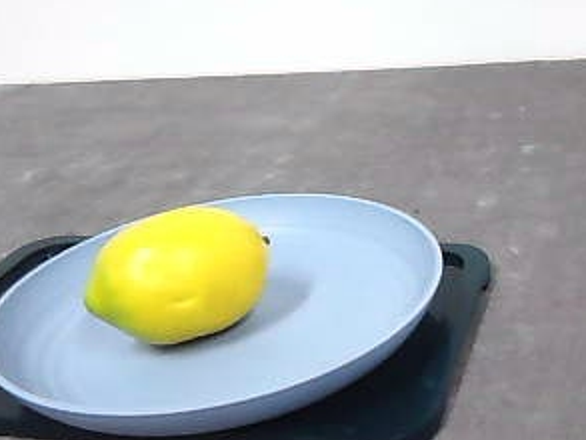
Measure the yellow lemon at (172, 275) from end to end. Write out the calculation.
Real size ~ 7.0 cm
Endpoints: (91, 275), (265, 275)
Size in pixels = 265 - 91 = 174 px
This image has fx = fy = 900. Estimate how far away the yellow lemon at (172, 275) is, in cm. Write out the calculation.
Distance = focal length * real size / size in pixels = 900 * 7.0 / 174 = 36.2 cm
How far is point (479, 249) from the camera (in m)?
0.449
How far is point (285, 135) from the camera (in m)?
0.646
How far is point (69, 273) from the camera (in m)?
0.426
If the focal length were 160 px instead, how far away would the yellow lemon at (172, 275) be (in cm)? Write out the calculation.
Distance = focal length * real size / size in pixels = 160 * 7.0 / 174 = 6.4 cm
